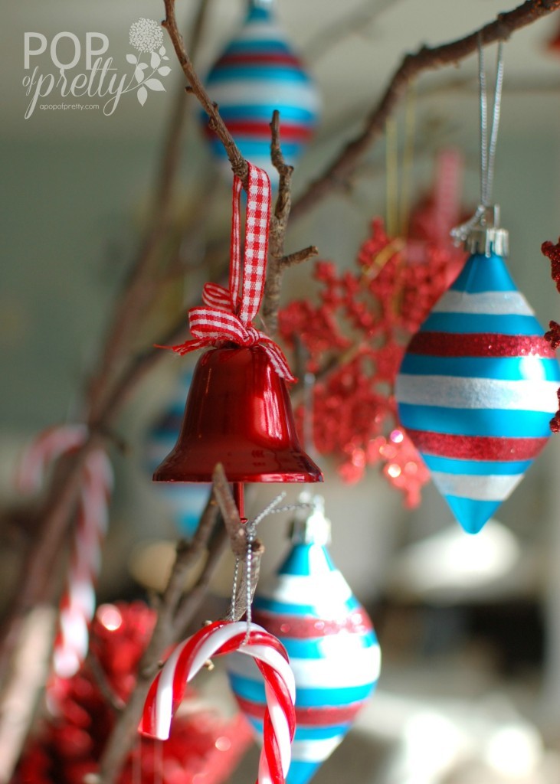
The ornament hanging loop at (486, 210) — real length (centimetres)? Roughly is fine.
7

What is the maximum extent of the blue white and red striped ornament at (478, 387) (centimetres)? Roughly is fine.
10

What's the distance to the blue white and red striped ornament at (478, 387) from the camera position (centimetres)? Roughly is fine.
42

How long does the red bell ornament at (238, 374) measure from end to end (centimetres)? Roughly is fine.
11

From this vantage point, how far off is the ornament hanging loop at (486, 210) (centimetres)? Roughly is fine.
44

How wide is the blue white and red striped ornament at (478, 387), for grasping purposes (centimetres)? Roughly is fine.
5

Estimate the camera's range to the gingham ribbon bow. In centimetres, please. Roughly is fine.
39

